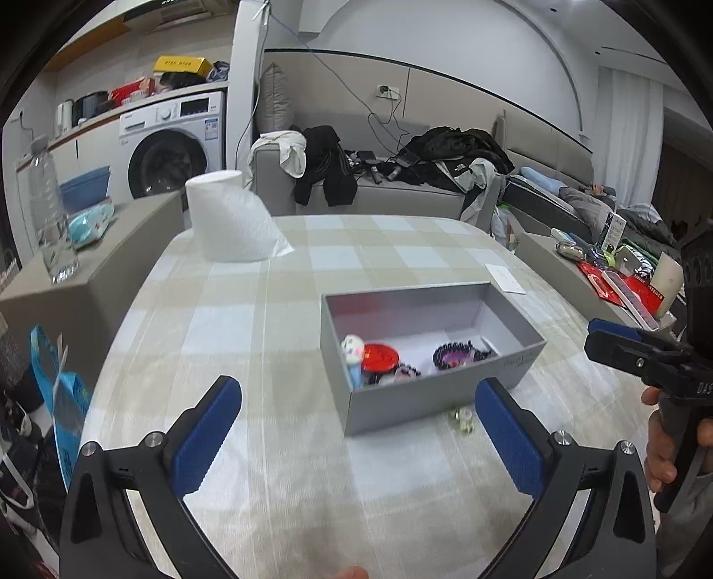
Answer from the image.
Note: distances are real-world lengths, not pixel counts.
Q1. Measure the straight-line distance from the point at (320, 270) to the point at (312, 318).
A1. 10.0 centimetres

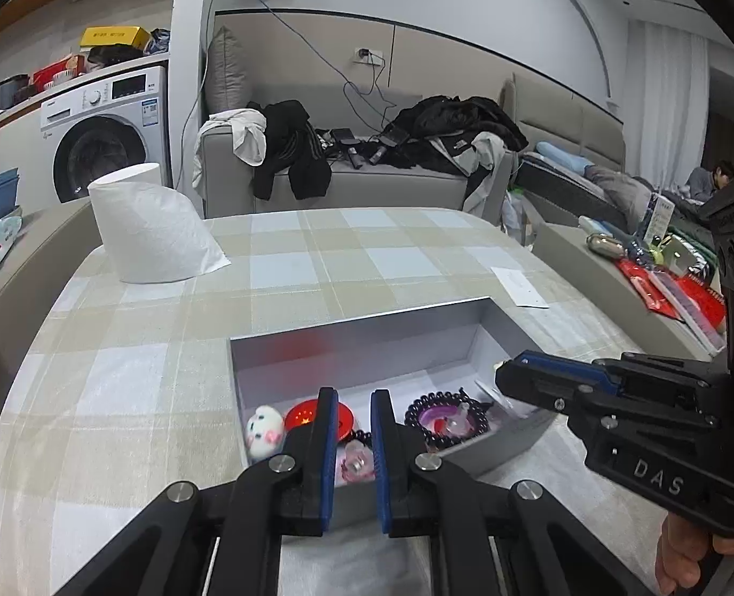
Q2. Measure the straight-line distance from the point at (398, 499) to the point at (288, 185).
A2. 115.8 centimetres

